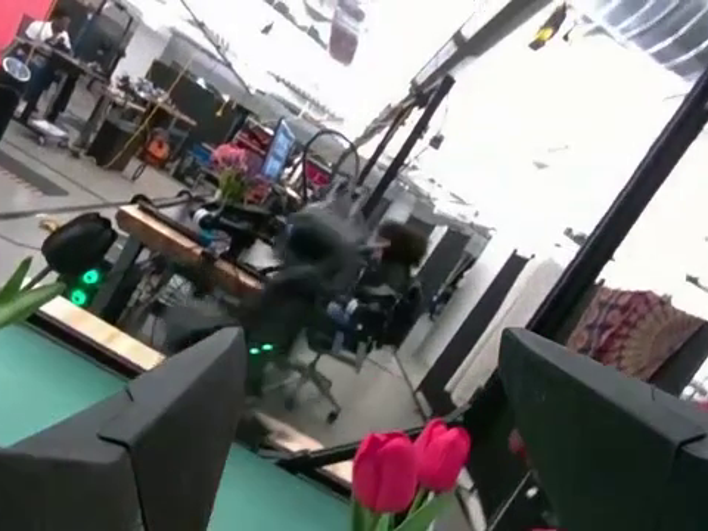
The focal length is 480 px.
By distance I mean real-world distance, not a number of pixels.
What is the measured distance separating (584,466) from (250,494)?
679 millimetres

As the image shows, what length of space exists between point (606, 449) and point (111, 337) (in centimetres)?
89.1

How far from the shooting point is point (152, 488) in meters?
0.060

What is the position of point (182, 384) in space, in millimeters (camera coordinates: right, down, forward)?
(-27, 18, 73)

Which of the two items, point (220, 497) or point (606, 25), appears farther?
point (606, 25)

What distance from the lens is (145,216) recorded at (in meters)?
1.748

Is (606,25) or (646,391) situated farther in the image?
(606,25)

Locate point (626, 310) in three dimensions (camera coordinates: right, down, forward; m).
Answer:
(1.673, 0.278, 2.990)

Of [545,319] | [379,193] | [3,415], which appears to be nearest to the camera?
[3,415]

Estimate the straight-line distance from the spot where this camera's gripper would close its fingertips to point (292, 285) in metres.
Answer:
0.367

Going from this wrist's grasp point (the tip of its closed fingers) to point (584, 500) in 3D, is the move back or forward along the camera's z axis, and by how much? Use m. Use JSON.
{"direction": "back", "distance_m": 0.032}

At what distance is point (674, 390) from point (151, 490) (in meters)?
3.000

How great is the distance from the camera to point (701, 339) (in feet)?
8.180

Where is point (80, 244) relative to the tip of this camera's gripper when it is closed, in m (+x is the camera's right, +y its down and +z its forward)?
(-0.186, -0.034, 0.196)

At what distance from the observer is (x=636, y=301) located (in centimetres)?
294.7

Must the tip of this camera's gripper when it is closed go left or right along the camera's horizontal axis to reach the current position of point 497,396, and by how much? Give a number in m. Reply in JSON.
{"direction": "right", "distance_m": 0.219}

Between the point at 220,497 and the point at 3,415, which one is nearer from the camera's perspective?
the point at 3,415

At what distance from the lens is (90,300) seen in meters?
1.961

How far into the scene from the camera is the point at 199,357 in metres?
0.085

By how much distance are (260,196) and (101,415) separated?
2.154 m

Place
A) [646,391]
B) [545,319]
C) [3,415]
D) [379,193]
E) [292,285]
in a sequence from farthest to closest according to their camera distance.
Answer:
1. [379,193]
2. [545,319]
3. [3,415]
4. [292,285]
5. [646,391]

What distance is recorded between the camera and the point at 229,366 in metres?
0.090

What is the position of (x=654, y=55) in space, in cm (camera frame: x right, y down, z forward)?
(146.0, -102.4, 237.2)

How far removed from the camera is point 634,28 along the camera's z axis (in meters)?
2.285

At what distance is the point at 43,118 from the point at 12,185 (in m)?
1.863

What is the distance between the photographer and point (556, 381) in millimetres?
84

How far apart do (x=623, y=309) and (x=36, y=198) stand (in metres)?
4.230
